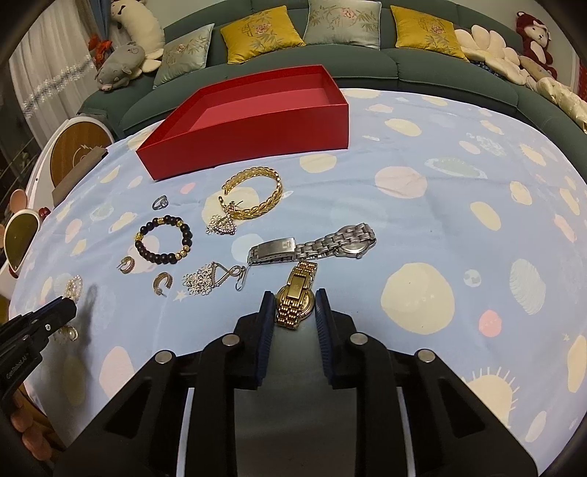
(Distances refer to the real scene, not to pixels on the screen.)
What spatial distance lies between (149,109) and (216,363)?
4.076 ft

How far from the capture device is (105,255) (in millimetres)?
179

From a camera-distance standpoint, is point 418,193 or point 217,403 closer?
point 217,403

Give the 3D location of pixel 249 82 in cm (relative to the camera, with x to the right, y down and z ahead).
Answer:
(-8.2, -28.9, 34.0)

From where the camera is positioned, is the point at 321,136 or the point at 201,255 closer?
the point at 201,255

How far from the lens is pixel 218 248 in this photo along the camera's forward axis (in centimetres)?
16.2

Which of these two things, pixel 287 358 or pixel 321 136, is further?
pixel 321 136

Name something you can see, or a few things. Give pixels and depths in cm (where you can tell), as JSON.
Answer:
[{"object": "pearl bracelet", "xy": [73, 288]}, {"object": "gold watch", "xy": [298, 299], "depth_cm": 12.3}]

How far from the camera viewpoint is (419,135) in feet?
0.716

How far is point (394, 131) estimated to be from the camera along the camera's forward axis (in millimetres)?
227

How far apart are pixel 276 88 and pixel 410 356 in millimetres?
437

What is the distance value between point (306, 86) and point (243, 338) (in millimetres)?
420

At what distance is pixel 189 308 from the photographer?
0.135 meters

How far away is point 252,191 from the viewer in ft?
0.635

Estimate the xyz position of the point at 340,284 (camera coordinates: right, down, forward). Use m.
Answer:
(0.028, 0.027, 0.131)

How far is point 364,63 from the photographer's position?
64.8 cm

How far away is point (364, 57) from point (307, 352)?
0.994 m

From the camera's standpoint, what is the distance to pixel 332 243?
145mm
